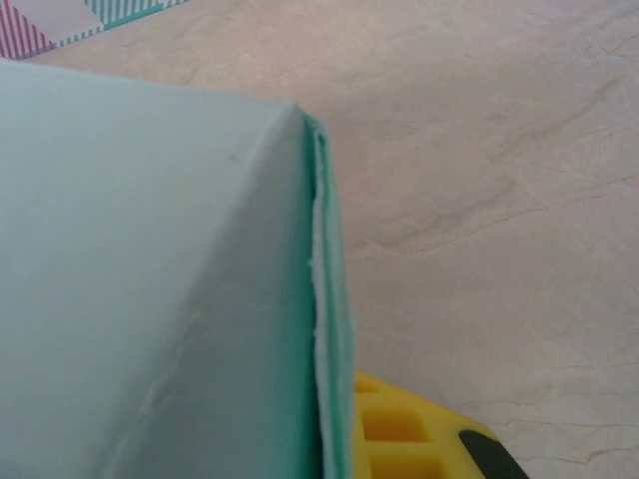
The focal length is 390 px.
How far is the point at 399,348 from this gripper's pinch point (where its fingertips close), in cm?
14.6

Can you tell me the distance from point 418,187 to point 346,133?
7.5 cm

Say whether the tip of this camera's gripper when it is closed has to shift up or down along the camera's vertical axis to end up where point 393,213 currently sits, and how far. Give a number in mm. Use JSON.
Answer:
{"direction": "up", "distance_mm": 54}

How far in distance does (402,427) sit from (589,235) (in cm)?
20.7

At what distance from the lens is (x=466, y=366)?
213 mm

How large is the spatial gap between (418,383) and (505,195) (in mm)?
127

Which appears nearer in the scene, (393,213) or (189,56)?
(393,213)

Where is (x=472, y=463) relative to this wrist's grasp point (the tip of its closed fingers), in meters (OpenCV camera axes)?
(0.020, -0.004, -0.039)

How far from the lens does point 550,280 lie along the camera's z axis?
21.6 cm

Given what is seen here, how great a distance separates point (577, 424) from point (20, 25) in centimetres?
71.2

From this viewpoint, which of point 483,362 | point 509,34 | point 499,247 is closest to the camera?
point 483,362

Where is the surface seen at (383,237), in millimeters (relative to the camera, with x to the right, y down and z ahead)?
(45, -3, 258)

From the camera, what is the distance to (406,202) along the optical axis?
0.263 m

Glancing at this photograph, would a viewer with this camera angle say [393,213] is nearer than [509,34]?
Yes

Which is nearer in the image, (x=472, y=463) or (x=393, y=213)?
(x=472, y=463)

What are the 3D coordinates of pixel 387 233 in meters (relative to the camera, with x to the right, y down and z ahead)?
(0.048, -0.005, 0.258)

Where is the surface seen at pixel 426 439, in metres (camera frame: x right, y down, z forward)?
(0.017, 0.031, 0.060)

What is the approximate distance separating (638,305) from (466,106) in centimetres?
16.2

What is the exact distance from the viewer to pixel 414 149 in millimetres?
277

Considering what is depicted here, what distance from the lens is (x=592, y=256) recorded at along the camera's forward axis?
0.704 feet

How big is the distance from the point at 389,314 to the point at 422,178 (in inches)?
3.79

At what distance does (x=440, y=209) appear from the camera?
0.832ft

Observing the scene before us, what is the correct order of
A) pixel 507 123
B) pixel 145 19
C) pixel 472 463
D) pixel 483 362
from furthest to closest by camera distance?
pixel 145 19
pixel 507 123
pixel 483 362
pixel 472 463

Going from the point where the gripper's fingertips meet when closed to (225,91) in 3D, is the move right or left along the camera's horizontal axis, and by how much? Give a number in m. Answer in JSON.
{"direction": "left", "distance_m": 0.086}

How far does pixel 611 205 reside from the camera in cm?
22.2

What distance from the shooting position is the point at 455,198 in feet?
0.831

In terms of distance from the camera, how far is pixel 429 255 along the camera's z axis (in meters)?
0.244
